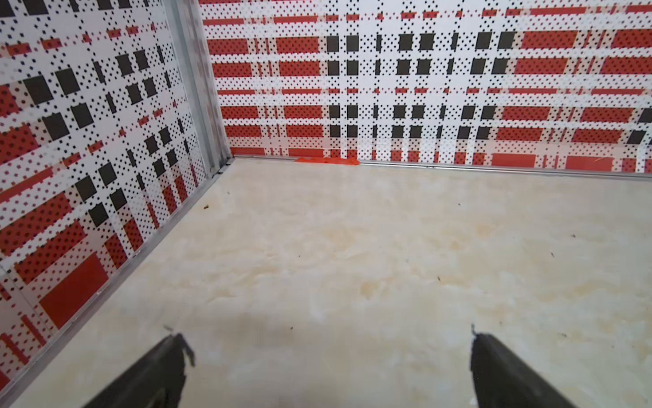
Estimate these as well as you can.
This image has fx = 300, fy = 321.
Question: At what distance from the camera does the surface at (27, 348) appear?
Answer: 298 millimeters

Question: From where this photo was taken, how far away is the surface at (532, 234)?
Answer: 343 millimeters

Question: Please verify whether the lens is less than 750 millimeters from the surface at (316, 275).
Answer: Yes

